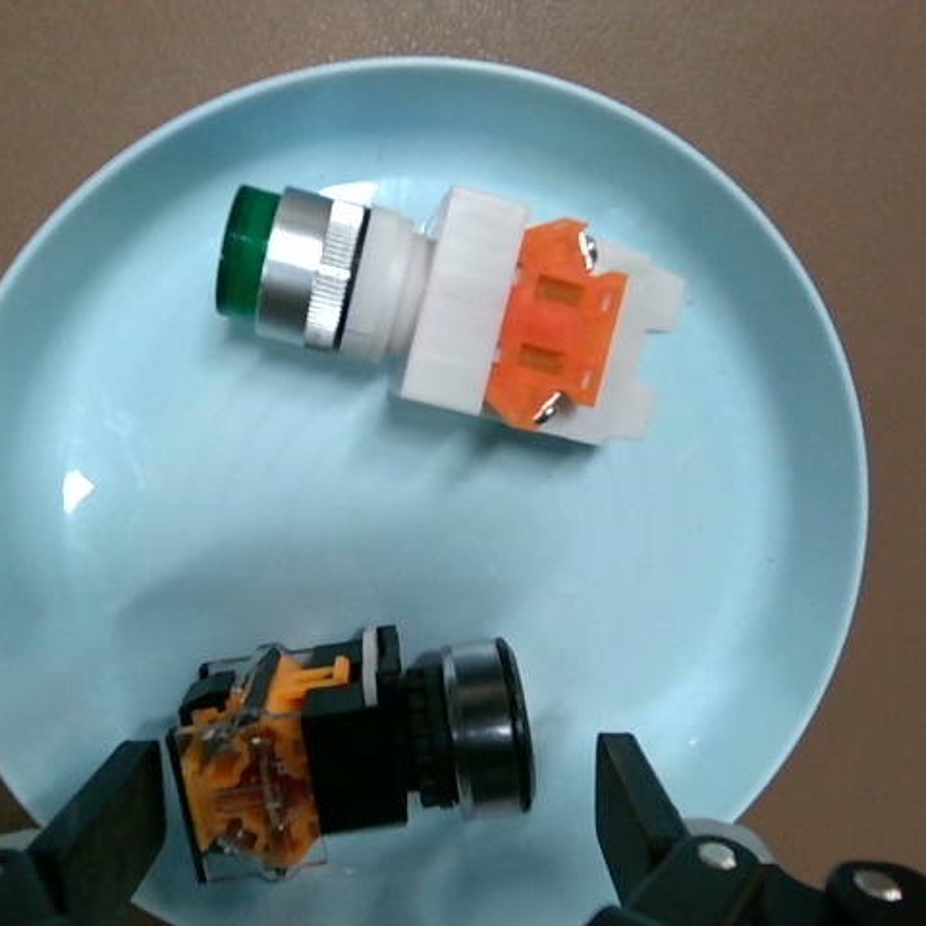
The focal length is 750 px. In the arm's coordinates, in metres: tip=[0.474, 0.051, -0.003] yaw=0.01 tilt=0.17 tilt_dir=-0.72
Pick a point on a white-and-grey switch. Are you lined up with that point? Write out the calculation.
White-and-grey switch: at (444, 319)
Where the gripper would land: (385, 753)
Gap right in the image ≈ 0.012 m
Gap up in the image ≈ 0.093 m
Image right, in the arm's axes = (cos(yaw), sin(yaw)) = (cos(0.01), sin(0.01)) = (1.000, 0.010)
Image up, in the arm's axes = (-sin(yaw), cos(yaw)) = (-0.010, 1.000)
Move = gap right × image right + gap up × image up = 0.012 × (1.000, 0.010) + 0.093 × (-0.010, 1.000) = (0.011, 0.093) m
New position = tip + move = (0.474, 0.051) + (0.011, 0.093) = (0.485, 0.144) m
Length of the move = √(0.011² + 0.093²) = 0.094 m
Lined up (within 0.02 m)? 0.094 ≥ 0.02, so no
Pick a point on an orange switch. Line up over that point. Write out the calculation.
Orange switch: at (357, 757)
Where the gripper would land: (385, 753)
Gap right in the image ≈ -0.006 m
Gap up in the image ≈ 0.014 m
Image right, in the arm's axes = (cos(yaw), sin(yaw)) = (cos(0.01), sin(0.01)) = (1.000, 0.010)
Image up, in the arm's axes = (-sin(yaw), cos(yaw)) = (-0.010, 1.000)
Move = gap right × image right + gap up × image up = -0.006 × (1.000, 0.010) + 0.014 × (-0.010, 1.000) = (-0.006, 0.014) m
New position = tip + move = (0.474, 0.051) + (-0.006, 0.014) = (0.468, 0.065) m
Length of the move = √((-0.006)² + 0.014²) = 0.015 m
Lined up before moving (within 0.02 m)? 0.015 < 0.02, so yes
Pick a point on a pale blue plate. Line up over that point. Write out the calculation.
Pale blue plate: at (734, 579)
Where the gripper would land: (385, 753)
Gap right in the image ≈ 0.082 m
Gap up in the image ≈ 0.033 m
Image right, in the arm's axes = (cos(yaw), sin(yaw)) = (cos(0.01), sin(0.01)) = (1.000, 0.010)
Image up, in the arm's axes = (-sin(yaw), cos(yaw)) = (-0.010, 1.000)
Move = gap right × image right + gap up × image up = 0.082 × (1.000, 0.010) + 0.033 × (-0.010, 1.000) = (0.082, 0.034) m
New position = tip + move = (0.474, 0.051) + (0.082, 0.034) = (0.556, 0.085) m
Length of the move = √(0.082² + 0.034²) = 0.089 m
Lined up before moving (within 0.02 m)? 0.089 ≥ 0.02, so no
